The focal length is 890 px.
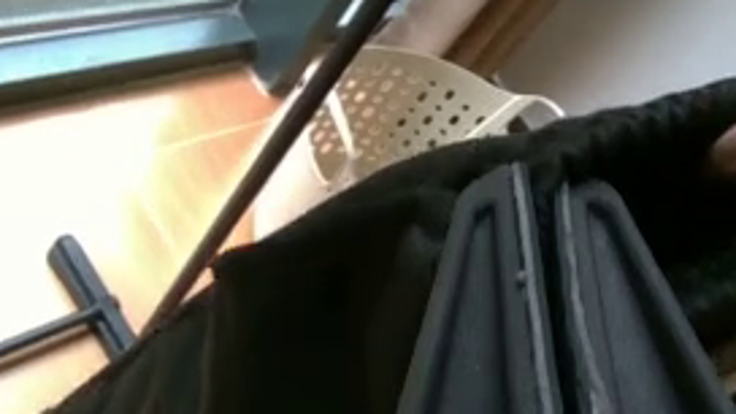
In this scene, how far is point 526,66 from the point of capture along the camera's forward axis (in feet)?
6.047

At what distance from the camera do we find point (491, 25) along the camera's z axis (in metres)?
1.632

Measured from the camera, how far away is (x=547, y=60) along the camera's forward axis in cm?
180.7

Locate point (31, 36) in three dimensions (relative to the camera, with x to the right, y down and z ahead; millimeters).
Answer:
(-549, -282, 1523)

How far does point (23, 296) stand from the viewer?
4.359 ft

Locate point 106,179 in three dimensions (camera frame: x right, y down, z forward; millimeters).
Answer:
(-431, -47, 1526)

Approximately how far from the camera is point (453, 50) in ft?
5.402

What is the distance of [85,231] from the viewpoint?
1.443 meters

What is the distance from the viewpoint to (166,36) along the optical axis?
1.671 meters

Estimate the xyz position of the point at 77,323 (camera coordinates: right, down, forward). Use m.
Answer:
(-0.417, 0.168, 1.322)

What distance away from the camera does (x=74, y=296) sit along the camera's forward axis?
1358mm

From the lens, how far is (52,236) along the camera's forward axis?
1.408m
